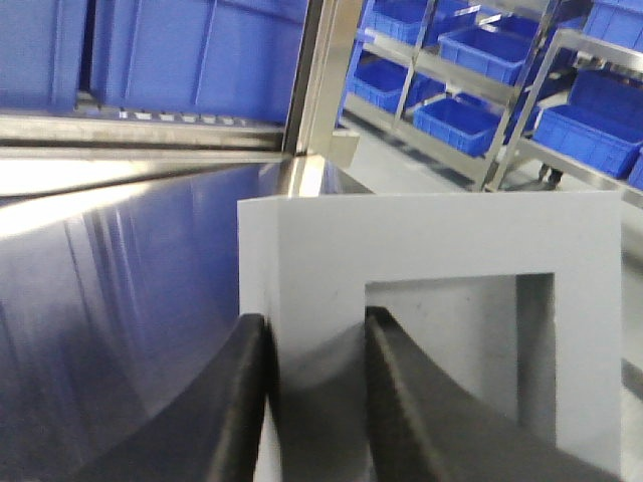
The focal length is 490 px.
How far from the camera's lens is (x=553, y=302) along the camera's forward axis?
13.0cm

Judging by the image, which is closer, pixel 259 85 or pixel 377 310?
pixel 377 310

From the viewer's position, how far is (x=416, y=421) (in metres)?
0.075

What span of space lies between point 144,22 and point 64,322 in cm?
38.5

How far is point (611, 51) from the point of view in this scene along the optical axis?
6.649ft

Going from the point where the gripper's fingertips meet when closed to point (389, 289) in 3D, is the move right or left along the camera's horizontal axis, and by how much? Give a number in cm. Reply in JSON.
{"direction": "right", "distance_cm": 2.0}

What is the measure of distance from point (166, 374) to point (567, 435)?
0.949 feet

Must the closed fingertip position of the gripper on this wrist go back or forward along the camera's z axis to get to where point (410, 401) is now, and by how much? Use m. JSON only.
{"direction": "back", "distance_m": 0.040}

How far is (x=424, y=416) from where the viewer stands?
76mm

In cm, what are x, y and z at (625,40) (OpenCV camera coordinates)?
(129.1, -74.9, 205.8)

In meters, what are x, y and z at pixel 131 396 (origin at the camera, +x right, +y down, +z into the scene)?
(-0.122, 0.118, 0.339)

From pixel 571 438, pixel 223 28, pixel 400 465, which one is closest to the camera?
pixel 400 465

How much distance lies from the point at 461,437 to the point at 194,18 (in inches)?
26.04

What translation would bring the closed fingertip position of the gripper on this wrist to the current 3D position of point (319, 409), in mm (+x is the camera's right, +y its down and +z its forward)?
(2, 13, -6)

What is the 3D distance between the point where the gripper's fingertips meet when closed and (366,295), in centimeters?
1.8

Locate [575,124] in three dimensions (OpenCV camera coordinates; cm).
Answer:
(117.9, -44.0, 224.3)

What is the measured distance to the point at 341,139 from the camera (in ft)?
2.826

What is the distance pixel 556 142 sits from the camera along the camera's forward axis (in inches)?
91.30

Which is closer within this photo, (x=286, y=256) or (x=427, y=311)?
(x=286, y=256)

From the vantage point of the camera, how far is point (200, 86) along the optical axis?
0.696 m

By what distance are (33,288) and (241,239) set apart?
336 millimetres

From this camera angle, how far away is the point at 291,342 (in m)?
0.115

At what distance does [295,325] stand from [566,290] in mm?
72

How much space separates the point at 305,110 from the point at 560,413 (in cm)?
62.9

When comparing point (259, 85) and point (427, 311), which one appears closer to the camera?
point (427, 311)

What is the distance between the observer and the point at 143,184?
1.898 feet

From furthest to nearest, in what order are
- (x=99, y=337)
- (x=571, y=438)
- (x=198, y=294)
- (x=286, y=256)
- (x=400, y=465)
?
(x=198, y=294) > (x=99, y=337) > (x=571, y=438) > (x=286, y=256) > (x=400, y=465)
